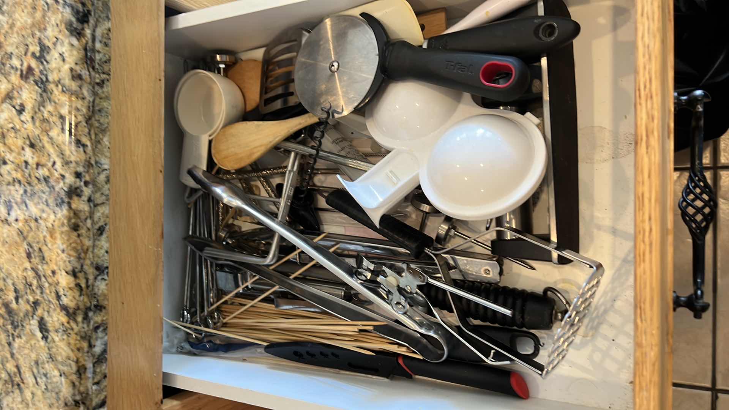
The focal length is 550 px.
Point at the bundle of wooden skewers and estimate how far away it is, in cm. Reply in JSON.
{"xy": [292, 324], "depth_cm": 52.9}
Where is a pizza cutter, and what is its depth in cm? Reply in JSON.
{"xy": [374, 59], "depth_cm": 44.4}
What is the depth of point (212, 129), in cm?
55.1
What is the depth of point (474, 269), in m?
0.467
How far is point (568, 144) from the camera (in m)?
0.418
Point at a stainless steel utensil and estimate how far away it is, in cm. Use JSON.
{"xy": [324, 257], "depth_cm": 48.1}
